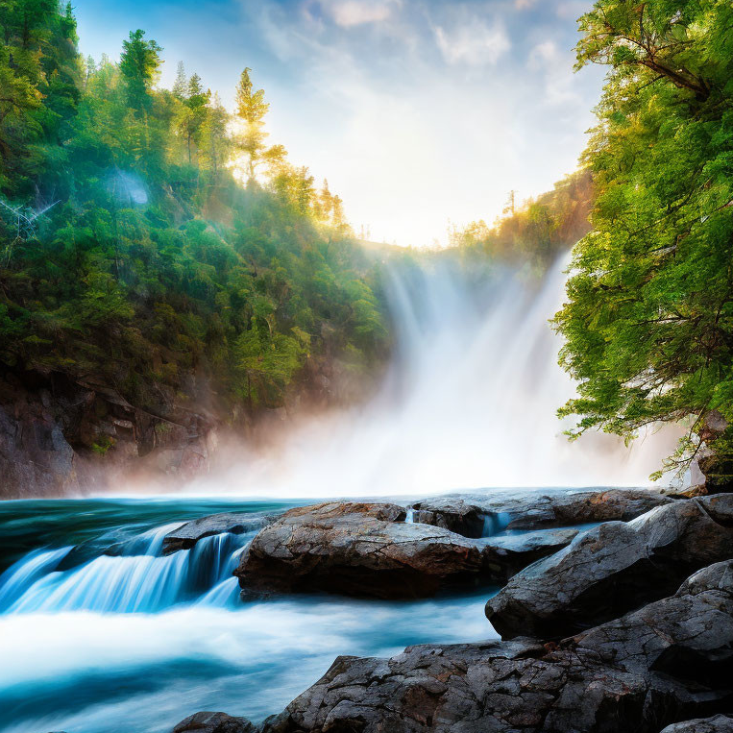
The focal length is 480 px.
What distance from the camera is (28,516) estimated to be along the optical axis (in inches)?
474

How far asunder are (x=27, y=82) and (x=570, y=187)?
34.7 metres

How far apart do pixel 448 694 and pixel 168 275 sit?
25.2 m

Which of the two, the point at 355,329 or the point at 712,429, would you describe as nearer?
the point at 712,429

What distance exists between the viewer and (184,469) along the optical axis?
22.3m

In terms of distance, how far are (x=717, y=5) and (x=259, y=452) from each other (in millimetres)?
25031

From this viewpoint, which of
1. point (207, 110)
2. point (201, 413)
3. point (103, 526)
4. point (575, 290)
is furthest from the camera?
point (207, 110)

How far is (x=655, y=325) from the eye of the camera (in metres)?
5.94

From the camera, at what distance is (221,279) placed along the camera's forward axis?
2787 cm

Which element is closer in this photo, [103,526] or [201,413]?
[103,526]

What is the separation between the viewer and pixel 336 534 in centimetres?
706

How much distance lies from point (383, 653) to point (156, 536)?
5.22 metres

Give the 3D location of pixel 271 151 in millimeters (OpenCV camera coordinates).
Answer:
(-7216, -16333, 36410)

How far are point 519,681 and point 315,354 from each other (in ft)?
93.2

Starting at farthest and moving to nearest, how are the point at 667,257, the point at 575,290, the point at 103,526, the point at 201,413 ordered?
the point at 201,413, the point at 103,526, the point at 575,290, the point at 667,257

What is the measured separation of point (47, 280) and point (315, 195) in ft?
95.3

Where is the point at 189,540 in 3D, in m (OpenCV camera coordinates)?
(-3.19, 3.13, 8.65)

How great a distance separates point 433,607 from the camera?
685cm

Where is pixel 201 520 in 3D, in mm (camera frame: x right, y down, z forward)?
(-3301, 3067, 9580)

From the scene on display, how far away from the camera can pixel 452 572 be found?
6847 millimetres

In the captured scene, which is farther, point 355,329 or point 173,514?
point 355,329

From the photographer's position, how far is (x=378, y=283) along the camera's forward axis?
3966cm

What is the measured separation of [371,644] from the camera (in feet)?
20.3
